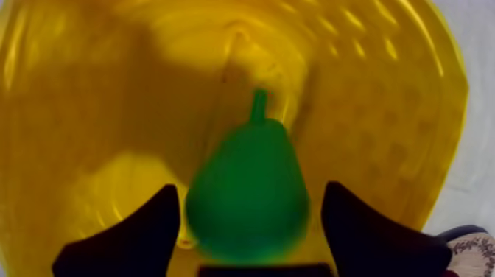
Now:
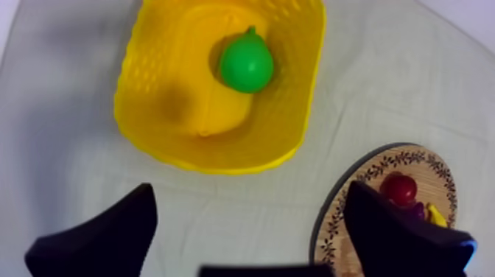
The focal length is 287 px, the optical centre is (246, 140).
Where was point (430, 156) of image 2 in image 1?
[484, 239]
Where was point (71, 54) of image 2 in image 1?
out of view
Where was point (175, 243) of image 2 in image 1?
out of view
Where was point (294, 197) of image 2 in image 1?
out of view
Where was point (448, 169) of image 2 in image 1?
out of view
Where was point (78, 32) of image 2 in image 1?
out of view
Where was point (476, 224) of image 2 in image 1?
out of view
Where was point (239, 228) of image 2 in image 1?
out of view
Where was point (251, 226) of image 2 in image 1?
out of view
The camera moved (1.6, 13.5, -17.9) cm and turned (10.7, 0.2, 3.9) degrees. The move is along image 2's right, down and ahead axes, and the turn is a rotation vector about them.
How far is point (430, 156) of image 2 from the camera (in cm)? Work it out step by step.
Same point in image 1: (484, 239)
Lens distortion: too large to triangulate
Estimated depth ≈ 42.7 cm
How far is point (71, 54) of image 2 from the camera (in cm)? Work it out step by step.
Same point in image 1: out of view, so can't triangulate
Estimated depth ≈ 33.7 cm
